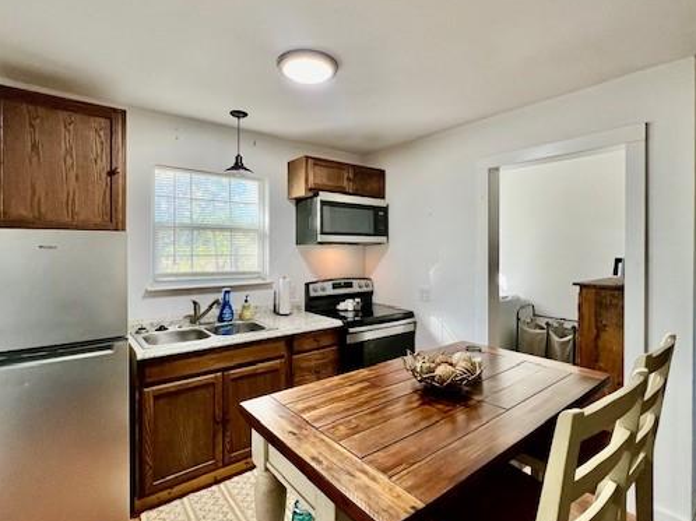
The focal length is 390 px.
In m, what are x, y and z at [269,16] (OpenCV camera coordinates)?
(-0.33, -1.02, 1.59)

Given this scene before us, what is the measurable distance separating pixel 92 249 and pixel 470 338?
252 centimetres

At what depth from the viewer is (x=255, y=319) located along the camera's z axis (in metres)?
3.07

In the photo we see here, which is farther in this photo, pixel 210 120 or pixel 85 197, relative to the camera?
pixel 210 120

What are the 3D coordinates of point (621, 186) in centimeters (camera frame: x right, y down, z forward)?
(285, -78, 396)

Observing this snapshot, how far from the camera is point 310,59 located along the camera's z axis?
1.89m

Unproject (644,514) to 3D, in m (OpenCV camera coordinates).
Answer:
(1.10, 0.94, 1.44)

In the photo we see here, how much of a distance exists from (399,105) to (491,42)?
873 mm

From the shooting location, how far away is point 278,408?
1.43 metres

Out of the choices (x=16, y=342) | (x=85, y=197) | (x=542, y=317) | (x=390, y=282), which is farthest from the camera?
(x=542, y=317)

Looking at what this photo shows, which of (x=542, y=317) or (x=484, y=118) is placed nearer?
(x=484, y=118)

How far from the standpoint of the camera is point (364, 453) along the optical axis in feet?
3.65

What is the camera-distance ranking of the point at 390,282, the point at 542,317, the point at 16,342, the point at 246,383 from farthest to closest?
the point at 542,317 → the point at 390,282 → the point at 246,383 → the point at 16,342

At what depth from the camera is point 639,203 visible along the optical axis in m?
2.03

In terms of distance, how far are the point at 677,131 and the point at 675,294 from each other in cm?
83

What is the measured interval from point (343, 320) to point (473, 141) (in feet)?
5.53

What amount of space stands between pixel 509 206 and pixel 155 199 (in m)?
4.00

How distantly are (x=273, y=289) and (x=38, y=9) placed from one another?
2.30 metres

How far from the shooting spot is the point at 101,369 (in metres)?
1.93

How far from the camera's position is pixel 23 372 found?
68.5 inches

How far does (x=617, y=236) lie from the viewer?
402cm

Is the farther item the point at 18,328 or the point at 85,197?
the point at 85,197

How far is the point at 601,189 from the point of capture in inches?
162
